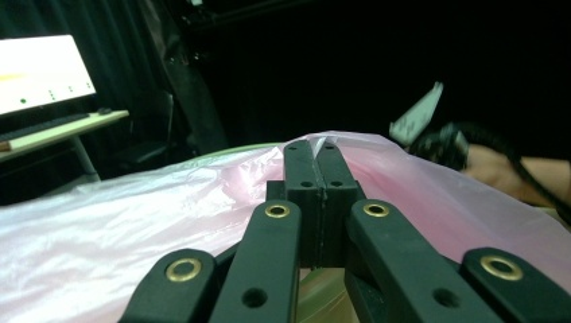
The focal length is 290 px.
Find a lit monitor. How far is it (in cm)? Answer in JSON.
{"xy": [41, 72], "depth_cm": 157.5}
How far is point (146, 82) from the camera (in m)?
2.291
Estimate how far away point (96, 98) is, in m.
2.007
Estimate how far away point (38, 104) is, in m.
1.585
